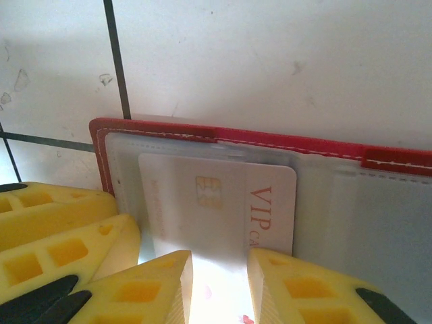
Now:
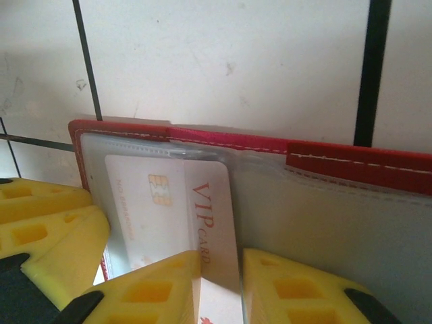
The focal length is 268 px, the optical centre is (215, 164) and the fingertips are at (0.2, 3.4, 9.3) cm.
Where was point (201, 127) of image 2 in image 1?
[258, 128]
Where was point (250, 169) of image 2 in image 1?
[317, 173]
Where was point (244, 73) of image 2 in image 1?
[314, 73]
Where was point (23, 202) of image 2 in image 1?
[46, 211]
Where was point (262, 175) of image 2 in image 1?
[329, 180]
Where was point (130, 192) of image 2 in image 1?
[168, 194]
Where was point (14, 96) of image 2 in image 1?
[15, 90]
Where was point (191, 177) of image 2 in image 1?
[250, 181]
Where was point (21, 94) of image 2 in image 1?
[24, 88]
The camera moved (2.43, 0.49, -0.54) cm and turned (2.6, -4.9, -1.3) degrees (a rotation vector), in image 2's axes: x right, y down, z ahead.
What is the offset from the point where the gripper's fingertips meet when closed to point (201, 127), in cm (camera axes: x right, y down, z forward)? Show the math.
Match in image 1: (258, 128)
Lens distortion: small
With the camera's turn undone = (258, 128) rotated by (-2.6, 4.9, 1.3) degrees = (282, 141)
Parallax in x = 282 − 201 = 81 px
Pixels from centre = 282 − 215 = 67 px
Depth = (focal length × move right − pixels from centre × move ahead) / parallax = (268 × 2.43 − 67 × (-0.54)) / 81 = (651.24 − (-36.18)) / 81 = 687.42 / 81 = 8.5 cm
Right of the camera = (x − centre x) × depth / focal length = (201 − 215) × 8.5 / 268 = -0.4 cm
Down from the camera = (y − centre y) × depth / focal length = (127 − 164) × 8.5 / 268 = -1.2 cm
Offset = (right, down, depth) − fingertips = (-0.4, -1.2, 8.5) − (0.2, 3.4, 9.3) = (-0.6, -4.6, -0.8) cm
Would the fingertips close on that exact spot? no
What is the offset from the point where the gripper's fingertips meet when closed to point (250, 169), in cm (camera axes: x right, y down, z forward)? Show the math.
Match in image 1: (317, 173)
Lens distortion: small
With the camera's turn undone = (317, 173) rotated by (-2.6, 4.9, 1.3) degrees = (344, 188)
Parallax in x = 344 − 250 = 94 px
Pixels from centre = 344 − 215 = 129 px
Depth = (focal length × move right − pixels from centre × move ahead) / parallax = (268 × 2.43 − 129 × (-0.54)) / 94 = (651.24 − (-69.66)) / 94 = 720.9 / 94 = 7.7 cm
Right of the camera = (x − centre x) × depth / focal length = (250 − 215) × 7.7 / 268 = 1.0 cm
Down from the camera = (y − centre y) × depth / focal length = (169 − 164) × 7.7 / 268 = 0.1 cm
Offset = (right, down, depth) − fingertips = (1.0, 0.1, 7.7) − (0.2, 3.4, 9.3) = (0.8, -3.3, -1.6) cm
Would the fingertips close on that exact spot? no
